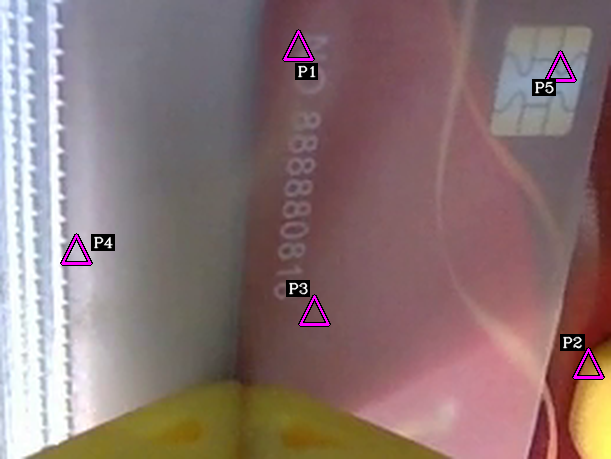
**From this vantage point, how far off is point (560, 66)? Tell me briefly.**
Estimated at 8.7 cm.

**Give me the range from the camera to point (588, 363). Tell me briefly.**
10.7 cm from the camera.

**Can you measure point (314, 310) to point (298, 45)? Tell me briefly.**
Just about 2.8 cm.

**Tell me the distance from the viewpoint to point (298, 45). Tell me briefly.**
Close to 7.7 cm.

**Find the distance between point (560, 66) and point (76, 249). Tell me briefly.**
Around 4.8 cm, point to point.

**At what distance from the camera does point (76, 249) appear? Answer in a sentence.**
I'd say 7.7 cm.

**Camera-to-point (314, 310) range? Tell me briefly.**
Around 9.1 cm.

